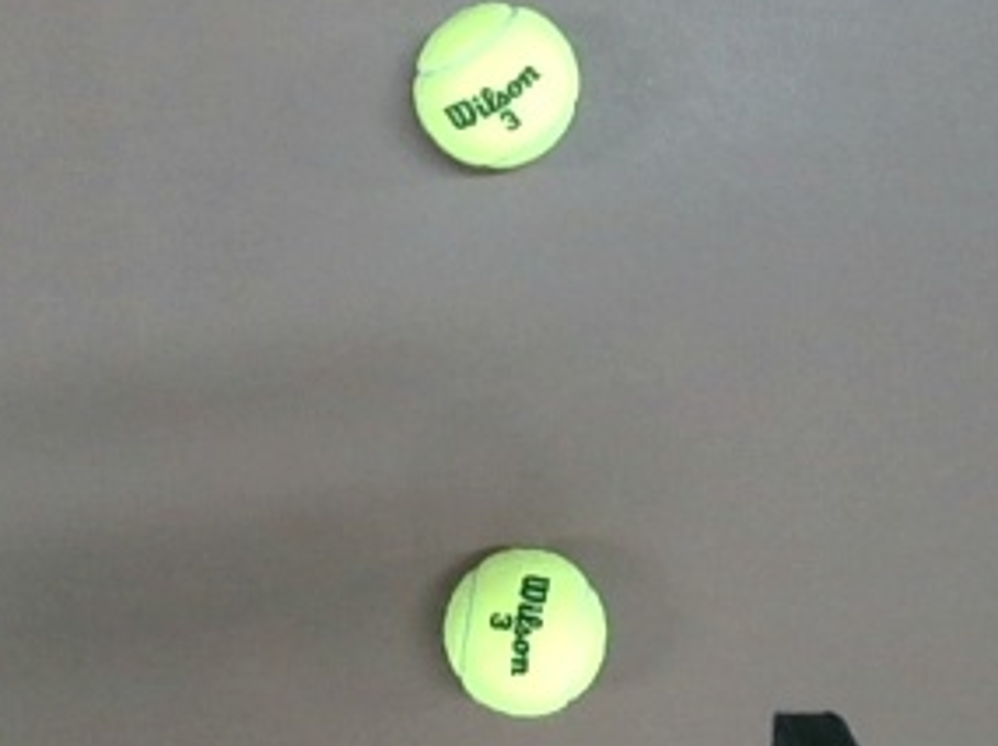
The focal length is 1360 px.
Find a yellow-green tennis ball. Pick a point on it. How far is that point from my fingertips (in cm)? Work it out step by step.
Where the fingertips would meet: at (374, 740), depth ≈ 16.4 cm
Yellow-green tennis ball: at (499, 68), depth ≈ 53.7 cm
Ahead = object depth − fingertip depth = 53.7 − 16.4 = 37.3 cm
Right of the fingertips ≈ 2.5 cm
Down from the fingertips ≈ -13.0 cm
Total distance = √(ahead² + right² + down²) = √(37.3² + 2.5² + (-13.0)²) = 39.6 cm
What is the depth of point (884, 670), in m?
0.61
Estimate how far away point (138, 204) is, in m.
0.60
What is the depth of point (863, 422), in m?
0.61
